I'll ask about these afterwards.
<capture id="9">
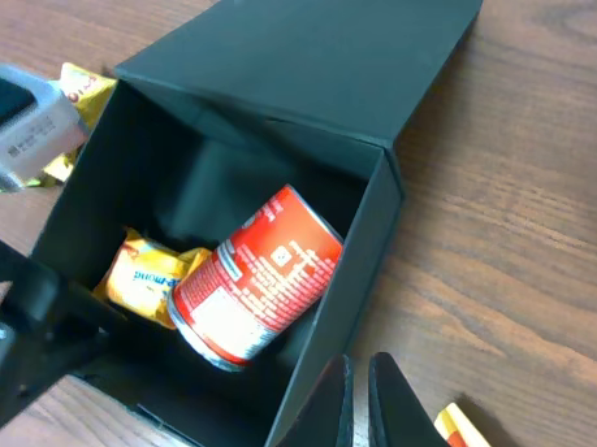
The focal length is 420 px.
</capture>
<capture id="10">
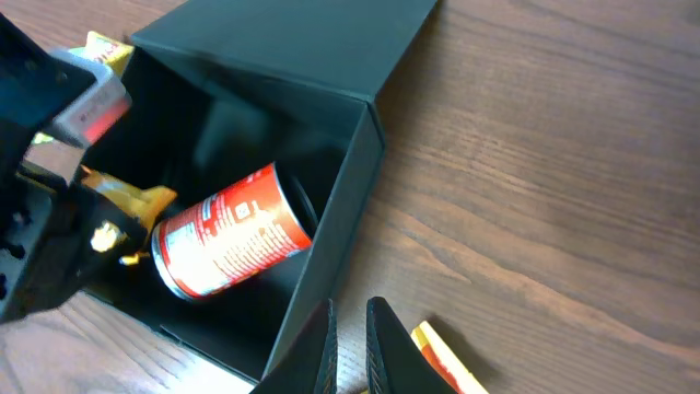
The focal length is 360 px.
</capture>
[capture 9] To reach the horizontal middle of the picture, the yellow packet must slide right.
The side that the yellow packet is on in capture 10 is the left.
